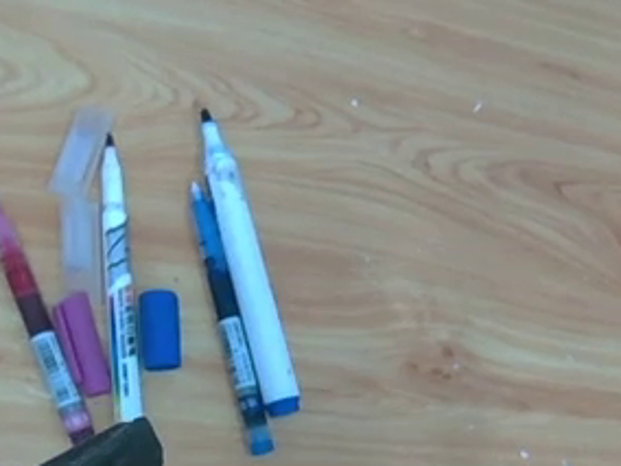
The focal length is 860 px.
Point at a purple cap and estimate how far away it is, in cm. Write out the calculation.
Pixel: (81, 344)
Edges: (69, 296), (95, 395)
Size in pixels = sqrt((95 - 69)**2 + (395 - 296)**2) = 102 px
True size ~ 4.1 cm
Depth = focal length * true size / size in pixels = 860 * 4.1 / 102 = 34.6 cm
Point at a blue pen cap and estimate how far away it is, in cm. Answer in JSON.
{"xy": [162, 331], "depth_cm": 34.1}
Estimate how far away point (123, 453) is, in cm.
13.3
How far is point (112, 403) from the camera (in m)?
0.339
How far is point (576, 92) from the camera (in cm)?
45.2
